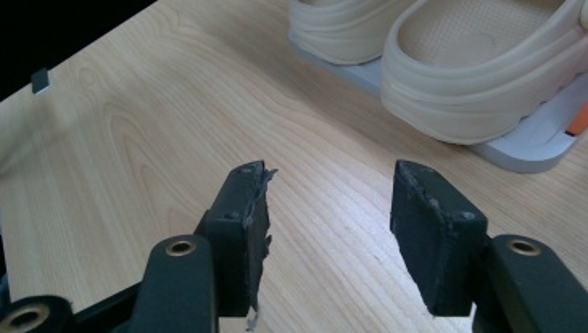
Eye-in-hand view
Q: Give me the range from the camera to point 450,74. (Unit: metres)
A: 0.172 m.
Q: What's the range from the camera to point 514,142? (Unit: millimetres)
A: 197 mm.
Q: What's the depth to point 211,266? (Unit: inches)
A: 2.7 in.
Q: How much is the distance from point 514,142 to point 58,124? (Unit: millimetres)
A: 409 mm.
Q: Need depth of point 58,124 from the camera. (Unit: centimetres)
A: 36.7 cm.
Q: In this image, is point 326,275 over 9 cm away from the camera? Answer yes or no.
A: Yes.
